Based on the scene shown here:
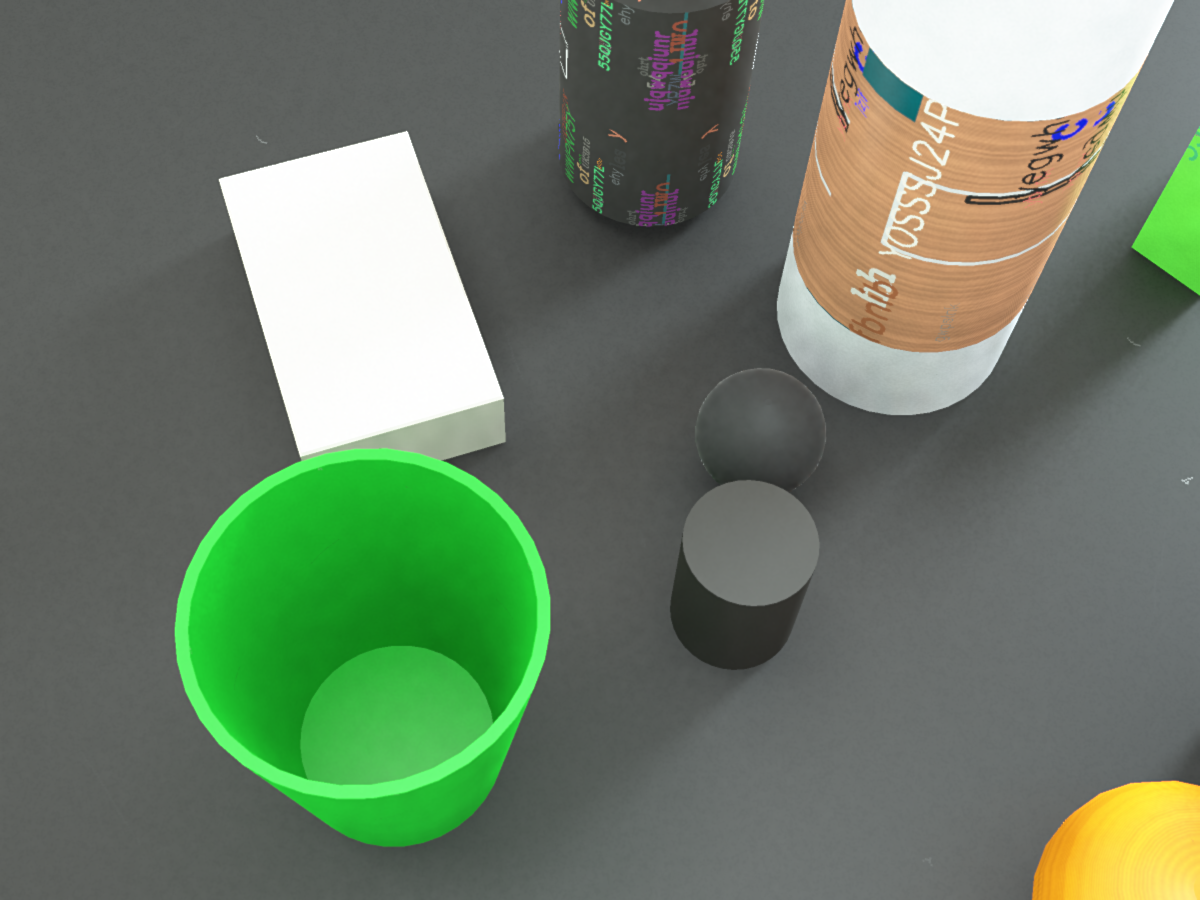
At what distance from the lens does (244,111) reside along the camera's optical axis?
22.67 inches

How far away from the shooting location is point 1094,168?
57.5cm

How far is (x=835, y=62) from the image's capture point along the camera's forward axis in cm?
43.4

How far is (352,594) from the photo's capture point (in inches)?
17.89

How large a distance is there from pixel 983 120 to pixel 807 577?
130mm

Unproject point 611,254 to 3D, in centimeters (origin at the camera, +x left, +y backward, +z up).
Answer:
(-0.4, -55.3, 6.6)

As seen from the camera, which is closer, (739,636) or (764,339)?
(739,636)

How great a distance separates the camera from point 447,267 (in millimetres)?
513

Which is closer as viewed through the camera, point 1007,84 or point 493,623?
point 1007,84

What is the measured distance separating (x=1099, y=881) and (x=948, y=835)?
0.07m

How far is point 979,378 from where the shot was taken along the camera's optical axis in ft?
1.72

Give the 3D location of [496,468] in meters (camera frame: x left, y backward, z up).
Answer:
(0.033, -0.515, -0.006)

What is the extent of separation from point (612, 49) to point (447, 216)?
0.342 feet

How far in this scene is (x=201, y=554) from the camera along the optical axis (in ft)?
1.28

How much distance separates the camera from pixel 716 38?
0.47 m

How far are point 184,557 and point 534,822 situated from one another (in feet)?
0.44

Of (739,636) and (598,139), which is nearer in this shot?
(739,636)
